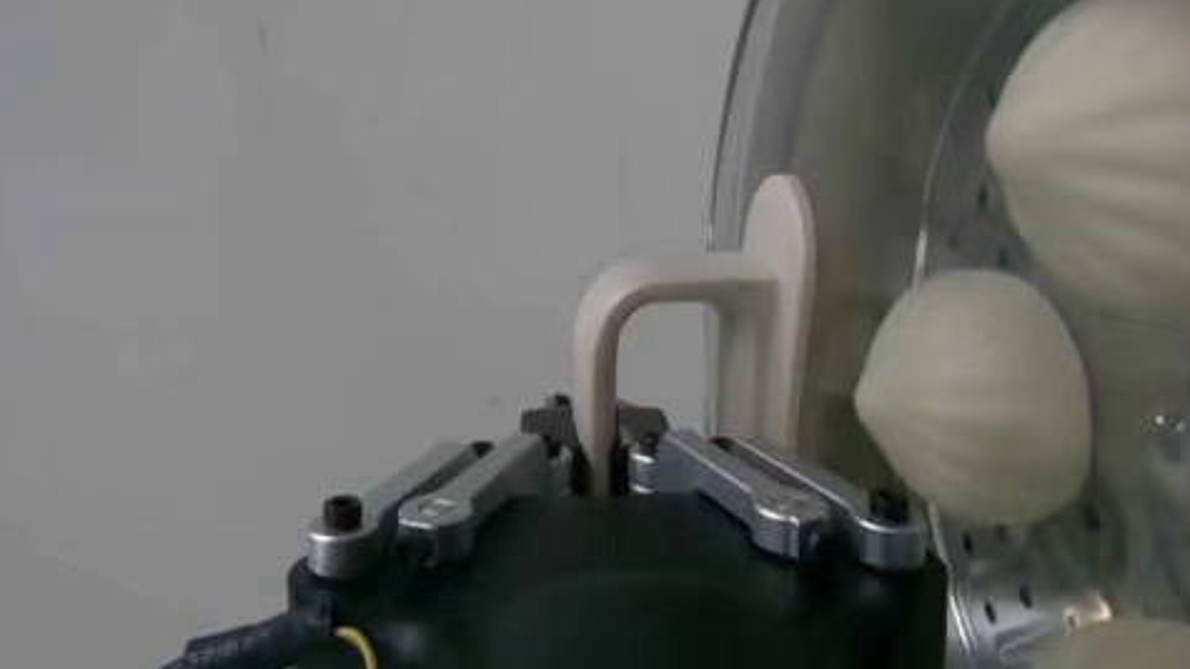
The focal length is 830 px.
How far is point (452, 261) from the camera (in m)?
0.518
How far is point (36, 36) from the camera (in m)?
0.496
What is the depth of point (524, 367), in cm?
52.7
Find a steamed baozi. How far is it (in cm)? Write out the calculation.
Pixel: (970, 389)
Opposite edges: (905, 294), (1058, 505)
Size in pixels = √((1058 − 905)² + (505 − 294)²) = 261 px
Physical size ≈ 7.6 cm
Distance from the camera = focal length × physical size / size in pixels = 830 × 7.6 / 261 = 24.2 cm
